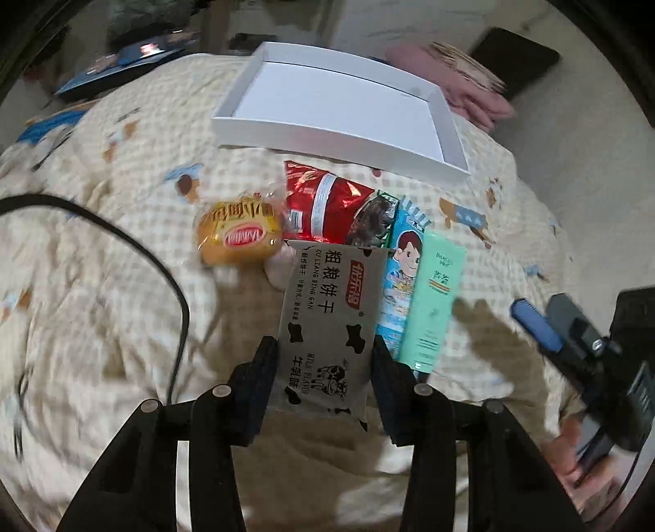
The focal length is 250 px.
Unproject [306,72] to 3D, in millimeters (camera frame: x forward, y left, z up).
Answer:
(263, 20, 290)

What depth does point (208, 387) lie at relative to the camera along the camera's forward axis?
145 mm

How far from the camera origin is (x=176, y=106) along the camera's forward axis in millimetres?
221

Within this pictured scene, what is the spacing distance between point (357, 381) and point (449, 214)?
20.7 centimetres

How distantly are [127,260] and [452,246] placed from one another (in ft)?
1.033

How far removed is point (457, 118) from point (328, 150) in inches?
10.98

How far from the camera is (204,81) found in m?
0.226

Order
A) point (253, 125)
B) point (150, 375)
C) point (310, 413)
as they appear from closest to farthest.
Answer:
point (310, 413)
point (150, 375)
point (253, 125)

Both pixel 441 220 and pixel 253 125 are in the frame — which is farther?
pixel 441 220

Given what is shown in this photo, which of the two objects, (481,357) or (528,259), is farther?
(528,259)

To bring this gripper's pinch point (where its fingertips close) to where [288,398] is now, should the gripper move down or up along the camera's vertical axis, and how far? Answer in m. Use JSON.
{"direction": "down", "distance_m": 0.020}

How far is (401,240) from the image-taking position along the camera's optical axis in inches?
7.80

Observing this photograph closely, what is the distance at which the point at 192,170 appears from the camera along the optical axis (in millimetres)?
198

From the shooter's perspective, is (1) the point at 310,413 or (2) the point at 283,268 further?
(2) the point at 283,268

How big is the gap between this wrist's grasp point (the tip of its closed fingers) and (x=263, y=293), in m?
0.078

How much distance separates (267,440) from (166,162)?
0.958 ft

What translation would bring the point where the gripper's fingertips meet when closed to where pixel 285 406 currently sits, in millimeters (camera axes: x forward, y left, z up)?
(-24, 17, -24)

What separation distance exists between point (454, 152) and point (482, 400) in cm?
27.7

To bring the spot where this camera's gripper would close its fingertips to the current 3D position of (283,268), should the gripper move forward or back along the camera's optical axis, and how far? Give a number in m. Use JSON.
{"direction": "forward", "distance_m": 0.070}

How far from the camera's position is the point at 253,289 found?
0.191m

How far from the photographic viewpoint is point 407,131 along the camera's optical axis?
0.264 meters

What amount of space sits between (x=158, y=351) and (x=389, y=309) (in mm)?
180

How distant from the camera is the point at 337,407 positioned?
10.4cm

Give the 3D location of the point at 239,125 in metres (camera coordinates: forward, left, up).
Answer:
(0.188, 0.073, 0.139)

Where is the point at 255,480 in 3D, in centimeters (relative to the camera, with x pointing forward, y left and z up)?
(10.1, 3.5, -10.9)

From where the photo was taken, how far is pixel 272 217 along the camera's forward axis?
0.175 metres

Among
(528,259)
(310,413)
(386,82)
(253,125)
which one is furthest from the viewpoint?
(528,259)
